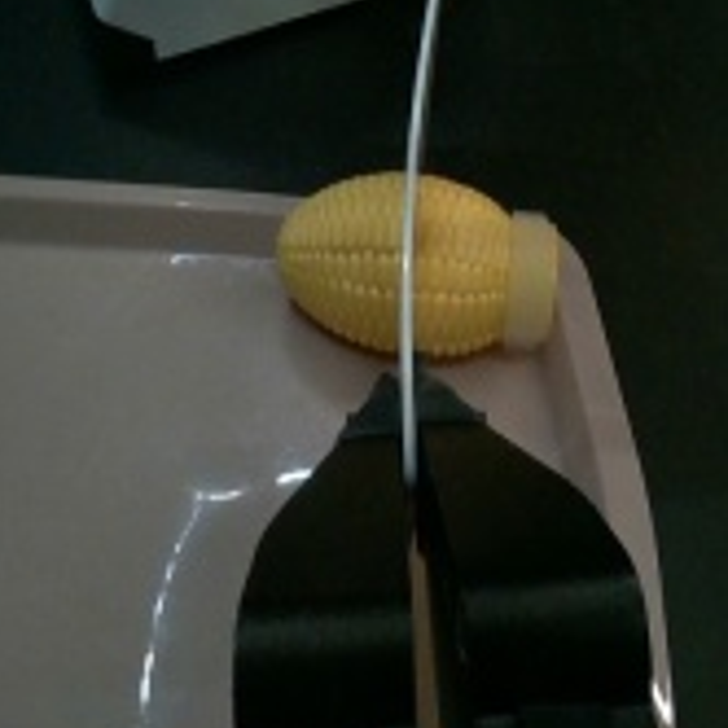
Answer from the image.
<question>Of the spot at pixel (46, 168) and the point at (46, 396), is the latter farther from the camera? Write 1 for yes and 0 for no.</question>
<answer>0</answer>
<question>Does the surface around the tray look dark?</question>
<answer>Yes, it looks dark.</answer>
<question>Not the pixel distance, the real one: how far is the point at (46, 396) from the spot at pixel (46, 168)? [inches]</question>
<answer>2.3 inches.</answer>
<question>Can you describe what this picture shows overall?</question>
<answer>A yellow toy that looks like an ear of corn lies near the corner of a pale pinkish-grey tray on a dark surface. A black gripper comes in from the bottom, and a thin pale strip runs up in front of the toy. Part of a light-coloured object shows at the top left.</answer>
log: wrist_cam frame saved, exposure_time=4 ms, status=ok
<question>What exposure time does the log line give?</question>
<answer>4 ms</answer>
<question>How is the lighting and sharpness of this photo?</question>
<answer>The photo is dim and rather soft, with a few bright reflections.</answer>
